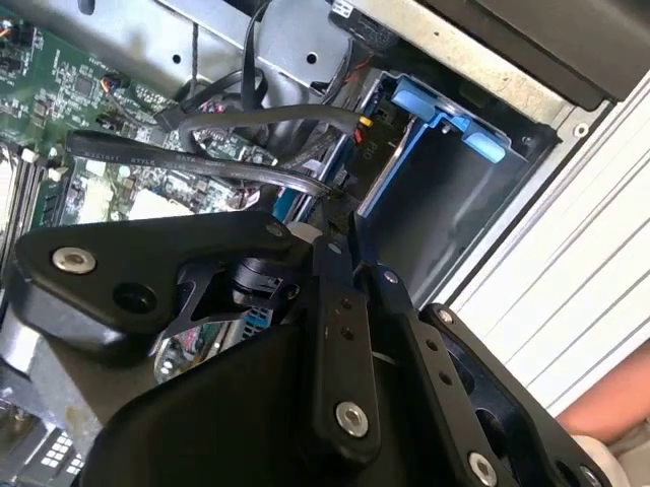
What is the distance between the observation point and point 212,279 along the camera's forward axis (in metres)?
0.103

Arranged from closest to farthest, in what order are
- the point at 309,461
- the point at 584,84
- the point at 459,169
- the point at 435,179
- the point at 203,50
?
1. the point at 309,461
2. the point at 584,84
3. the point at 459,169
4. the point at 435,179
5. the point at 203,50

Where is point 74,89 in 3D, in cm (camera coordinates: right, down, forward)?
(-17.7, -10.9, 28.3)

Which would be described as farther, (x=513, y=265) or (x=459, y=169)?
(x=513, y=265)

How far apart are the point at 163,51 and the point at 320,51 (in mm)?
148

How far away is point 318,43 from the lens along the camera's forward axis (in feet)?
0.637

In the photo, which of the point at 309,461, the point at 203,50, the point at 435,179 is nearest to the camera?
the point at 309,461

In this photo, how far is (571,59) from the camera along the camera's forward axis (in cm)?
12.8

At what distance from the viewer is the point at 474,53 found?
130 mm

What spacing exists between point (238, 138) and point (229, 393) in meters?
0.254

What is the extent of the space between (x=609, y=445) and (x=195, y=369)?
2.203 feet

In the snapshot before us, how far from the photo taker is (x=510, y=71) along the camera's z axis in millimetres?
133

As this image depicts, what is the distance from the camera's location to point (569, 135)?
0.141m

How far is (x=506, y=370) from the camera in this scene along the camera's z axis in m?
0.101

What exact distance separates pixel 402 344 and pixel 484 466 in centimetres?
3.1

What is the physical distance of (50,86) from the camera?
283 mm

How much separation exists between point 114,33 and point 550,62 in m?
0.280

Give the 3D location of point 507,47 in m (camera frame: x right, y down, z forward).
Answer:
(0.060, -0.064, 0.129)

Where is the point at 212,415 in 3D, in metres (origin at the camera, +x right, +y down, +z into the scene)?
(-0.017, 0.027, 0.062)

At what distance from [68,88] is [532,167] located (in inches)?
11.96

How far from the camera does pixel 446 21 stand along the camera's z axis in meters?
0.128

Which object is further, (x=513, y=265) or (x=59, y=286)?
(x=513, y=265)
